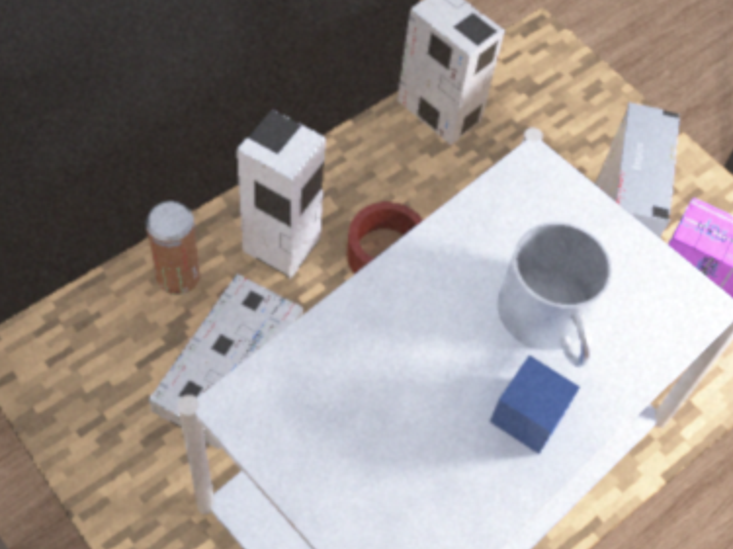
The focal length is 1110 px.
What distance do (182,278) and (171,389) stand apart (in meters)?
0.139

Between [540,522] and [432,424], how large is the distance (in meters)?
0.302

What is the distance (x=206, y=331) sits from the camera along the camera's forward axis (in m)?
1.279

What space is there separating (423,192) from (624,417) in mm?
522

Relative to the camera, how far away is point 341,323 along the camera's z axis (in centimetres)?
102.4

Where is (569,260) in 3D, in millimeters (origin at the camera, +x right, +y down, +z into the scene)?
(189, -13, 1038)

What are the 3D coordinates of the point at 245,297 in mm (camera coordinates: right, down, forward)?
(-143, 27, 1303)

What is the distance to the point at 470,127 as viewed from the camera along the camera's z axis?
148.7cm

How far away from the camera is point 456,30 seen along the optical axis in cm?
133.8

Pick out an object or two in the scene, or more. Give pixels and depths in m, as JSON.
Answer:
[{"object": "block", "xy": [534, 403], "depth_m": 0.942}, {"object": "mug", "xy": [561, 278], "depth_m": 1.059}, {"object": "can", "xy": [172, 247], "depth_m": 1.238}, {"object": "box", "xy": [448, 63], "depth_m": 1.363}]

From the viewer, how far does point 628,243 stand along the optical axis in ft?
3.571

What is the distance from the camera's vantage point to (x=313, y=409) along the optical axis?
981 millimetres

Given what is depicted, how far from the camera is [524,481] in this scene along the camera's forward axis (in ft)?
3.156

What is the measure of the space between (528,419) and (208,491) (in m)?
0.384

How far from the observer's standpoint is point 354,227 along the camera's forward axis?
134.8cm
